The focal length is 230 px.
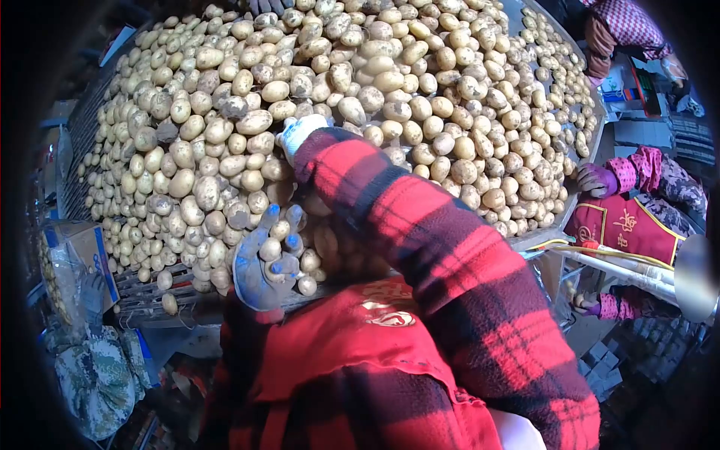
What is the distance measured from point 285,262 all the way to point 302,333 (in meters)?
0.095

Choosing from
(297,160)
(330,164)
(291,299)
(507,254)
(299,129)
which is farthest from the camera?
(291,299)

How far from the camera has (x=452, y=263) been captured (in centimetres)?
18.2

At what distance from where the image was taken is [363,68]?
35.9 cm

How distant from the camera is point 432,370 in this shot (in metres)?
0.137

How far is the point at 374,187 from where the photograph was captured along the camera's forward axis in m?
0.228

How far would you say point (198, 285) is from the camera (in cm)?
42.0

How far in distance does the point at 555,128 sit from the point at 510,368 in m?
0.618

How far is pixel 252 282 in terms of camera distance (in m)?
0.288

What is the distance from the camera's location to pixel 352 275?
0.473m

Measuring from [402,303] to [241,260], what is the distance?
0.212m

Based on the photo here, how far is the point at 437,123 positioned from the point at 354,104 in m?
0.160

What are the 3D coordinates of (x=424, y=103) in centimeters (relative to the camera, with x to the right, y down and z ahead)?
(10.0, -26.0, 38.1)

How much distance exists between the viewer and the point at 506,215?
1.550 ft

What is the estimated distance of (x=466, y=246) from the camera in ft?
0.583

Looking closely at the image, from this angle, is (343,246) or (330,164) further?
(343,246)

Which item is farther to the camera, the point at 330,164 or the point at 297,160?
the point at 297,160

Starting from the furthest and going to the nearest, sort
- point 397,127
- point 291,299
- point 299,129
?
point 291,299, point 397,127, point 299,129

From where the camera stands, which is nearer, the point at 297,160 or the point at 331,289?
the point at 297,160

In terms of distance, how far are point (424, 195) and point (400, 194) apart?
0.075 ft

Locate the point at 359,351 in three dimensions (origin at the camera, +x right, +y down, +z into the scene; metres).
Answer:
(-0.010, 0.087, 0.162)

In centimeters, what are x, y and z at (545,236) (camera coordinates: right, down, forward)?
(47.0, -0.6, 50.0)

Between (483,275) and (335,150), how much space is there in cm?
19.0
